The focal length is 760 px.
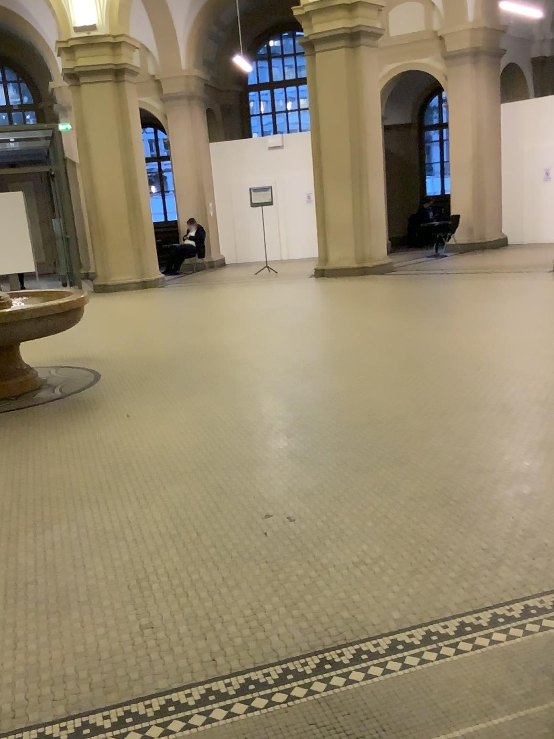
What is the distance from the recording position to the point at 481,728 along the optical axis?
202 cm

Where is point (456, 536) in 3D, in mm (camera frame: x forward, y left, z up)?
(3153, -747, -692)

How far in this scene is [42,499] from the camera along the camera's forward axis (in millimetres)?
3952

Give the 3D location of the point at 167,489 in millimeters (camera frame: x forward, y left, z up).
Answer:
(3969, 578, -634)

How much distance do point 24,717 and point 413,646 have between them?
3.97 ft

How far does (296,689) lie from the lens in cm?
225

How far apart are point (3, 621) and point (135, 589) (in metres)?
0.49

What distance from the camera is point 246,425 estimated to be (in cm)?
493

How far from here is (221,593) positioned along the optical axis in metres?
2.86

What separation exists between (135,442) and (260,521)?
1.54 meters

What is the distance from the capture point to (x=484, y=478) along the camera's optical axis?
3738 millimetres

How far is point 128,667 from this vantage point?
94.9 inches

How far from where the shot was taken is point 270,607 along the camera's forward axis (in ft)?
8.94

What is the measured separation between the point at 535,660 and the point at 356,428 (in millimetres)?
2475

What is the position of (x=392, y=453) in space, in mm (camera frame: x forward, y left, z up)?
(4206, -640, -468)

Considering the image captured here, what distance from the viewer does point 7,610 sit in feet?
9.27
